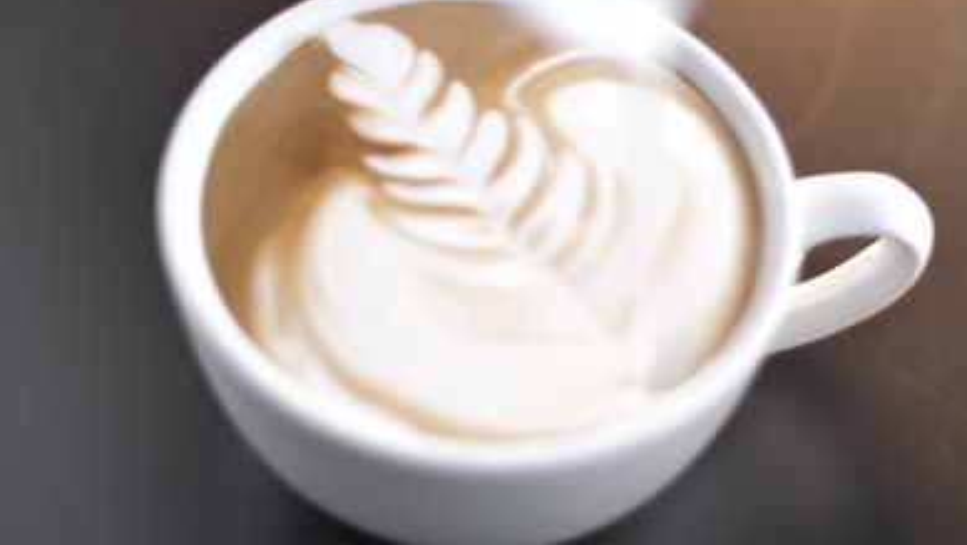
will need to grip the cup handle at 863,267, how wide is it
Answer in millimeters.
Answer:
22mm
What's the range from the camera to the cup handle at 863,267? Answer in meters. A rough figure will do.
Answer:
0.32m
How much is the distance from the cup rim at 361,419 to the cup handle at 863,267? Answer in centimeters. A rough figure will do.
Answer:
9cm
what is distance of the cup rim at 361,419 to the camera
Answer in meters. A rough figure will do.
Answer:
0.28m
